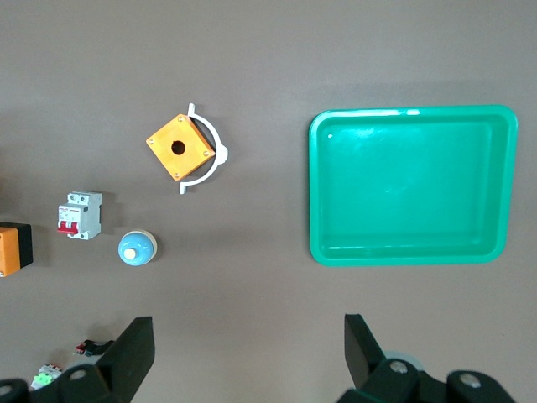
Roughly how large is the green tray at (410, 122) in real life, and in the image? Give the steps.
True size ~ 33.5 cm
Edges: (309, 188), (512, 184)
Apparent size = sqrt((512 - 309)**2 + (188 - 184)**2) = 203 px
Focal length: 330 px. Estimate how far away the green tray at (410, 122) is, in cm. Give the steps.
Distance from the camera = focal length * true size / apparent size = 330 * 33.5 / 203 = 54.5 cm
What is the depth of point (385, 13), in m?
0.511
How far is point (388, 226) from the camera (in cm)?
57.4
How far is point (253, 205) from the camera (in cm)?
57.7
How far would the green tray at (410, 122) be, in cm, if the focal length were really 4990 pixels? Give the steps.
Distance from the camera = focal length * true size / apparent size = 4990 * 33.5 / 203 = 823.5 cm
